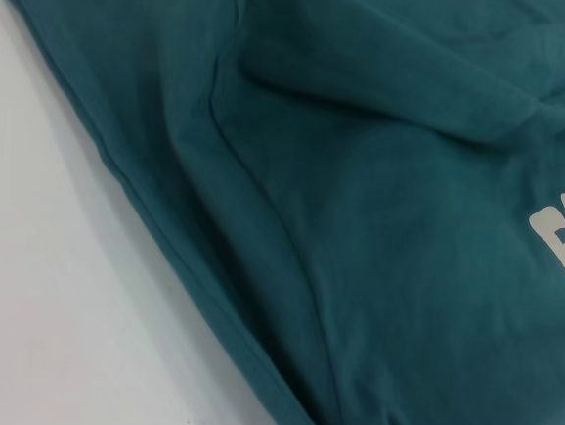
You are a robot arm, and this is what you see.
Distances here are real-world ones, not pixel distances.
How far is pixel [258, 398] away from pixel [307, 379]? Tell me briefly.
Looks like 20 millimetres.
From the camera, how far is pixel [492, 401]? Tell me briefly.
232 millimetres from the camera.
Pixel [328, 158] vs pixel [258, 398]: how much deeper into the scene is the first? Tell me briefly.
Around 70 millimetres, I think.
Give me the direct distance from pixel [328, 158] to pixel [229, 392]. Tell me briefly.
Around 118 millimetres, point to point.
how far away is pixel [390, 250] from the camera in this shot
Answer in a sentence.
I'd estimate 255 millimetres.
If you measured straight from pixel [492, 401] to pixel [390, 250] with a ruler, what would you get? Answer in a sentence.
It comes to 71 millimetres.
